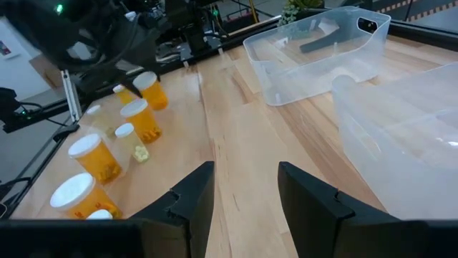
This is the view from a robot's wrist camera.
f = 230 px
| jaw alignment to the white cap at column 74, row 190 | 17 cm to the left; 9 cm down |
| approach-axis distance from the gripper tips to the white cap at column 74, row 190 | 11 cm |
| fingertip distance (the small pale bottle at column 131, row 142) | 28 cm |
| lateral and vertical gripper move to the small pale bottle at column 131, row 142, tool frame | 15 cm to the left; 8 cm down |
